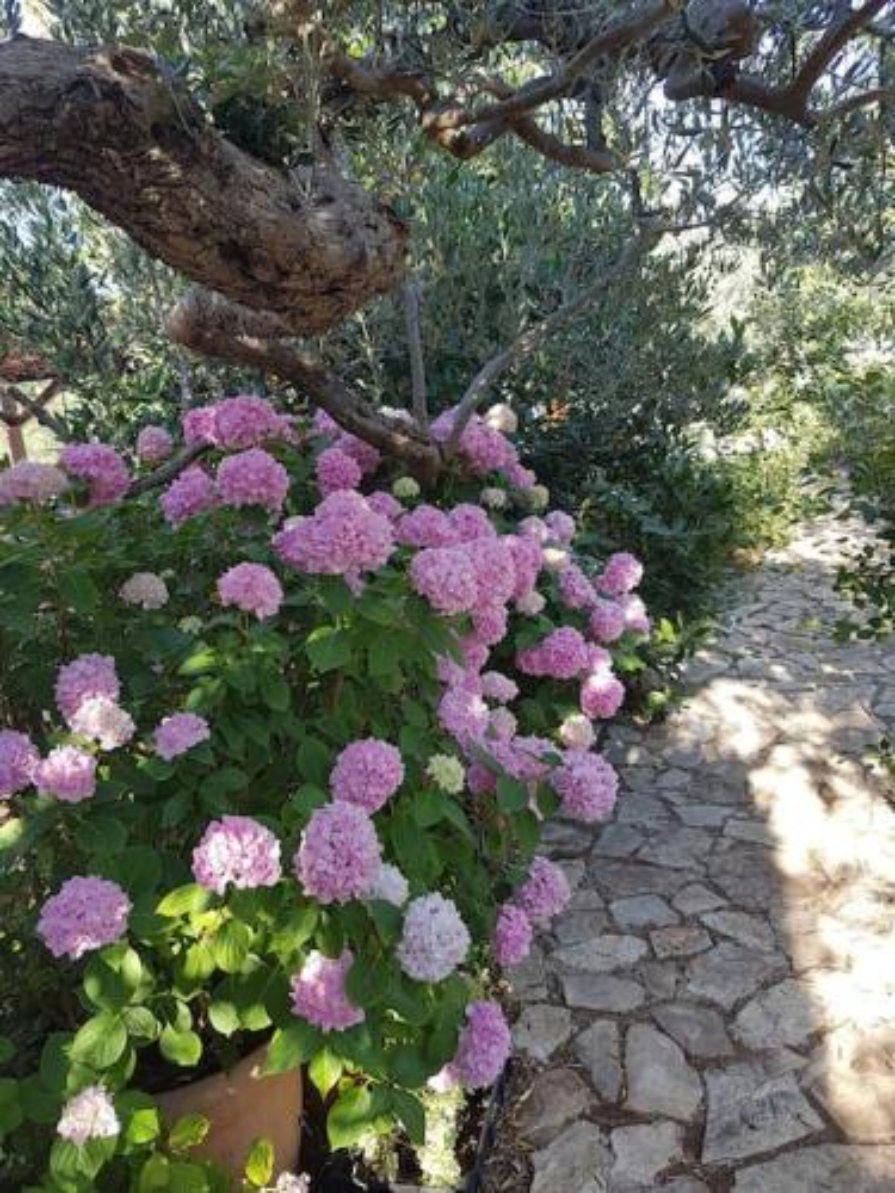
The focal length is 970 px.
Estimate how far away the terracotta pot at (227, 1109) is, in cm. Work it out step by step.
Endpoints: (155, 1102), (302, 1102)
Physical size ≈ 30.6 cm
Size in pixels = 302 - 155 = 147 px
Depth = focal length · physical size / size in pixels = 970 · 30.6 / 147 = 201.9 cm
